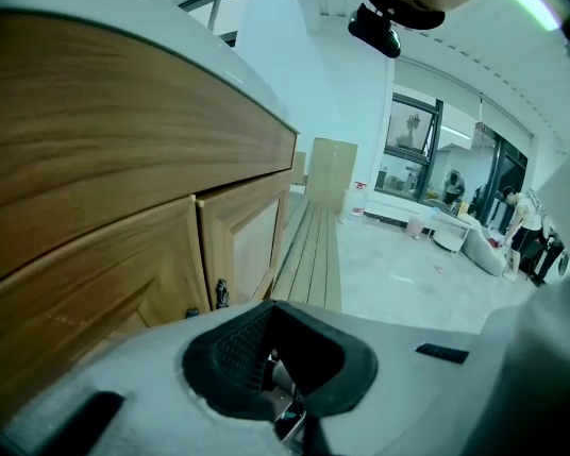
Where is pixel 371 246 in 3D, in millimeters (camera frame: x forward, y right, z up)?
(1558, 891, -190)

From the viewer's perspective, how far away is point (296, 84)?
1.838m

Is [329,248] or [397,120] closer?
[329,248]

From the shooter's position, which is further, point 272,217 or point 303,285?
point 303,285

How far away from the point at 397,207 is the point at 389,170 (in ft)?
1.955

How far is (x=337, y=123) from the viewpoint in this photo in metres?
1.958

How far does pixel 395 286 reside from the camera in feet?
3.439

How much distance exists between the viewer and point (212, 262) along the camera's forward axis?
0.407 feet

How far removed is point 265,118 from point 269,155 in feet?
0.167

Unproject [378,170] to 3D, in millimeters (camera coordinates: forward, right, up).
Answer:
(2065, 1340, 806)

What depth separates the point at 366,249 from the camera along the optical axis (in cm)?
148.0

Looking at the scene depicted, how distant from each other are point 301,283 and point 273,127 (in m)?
0.791

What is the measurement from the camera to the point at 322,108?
191.6 cm

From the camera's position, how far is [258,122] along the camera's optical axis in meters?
0.145

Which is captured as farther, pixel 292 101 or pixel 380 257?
pixel 292 101

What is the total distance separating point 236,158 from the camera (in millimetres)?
129

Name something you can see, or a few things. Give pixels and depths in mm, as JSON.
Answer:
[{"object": "doors", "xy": [240, 238], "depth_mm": 173}]

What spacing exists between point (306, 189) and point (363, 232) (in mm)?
1032
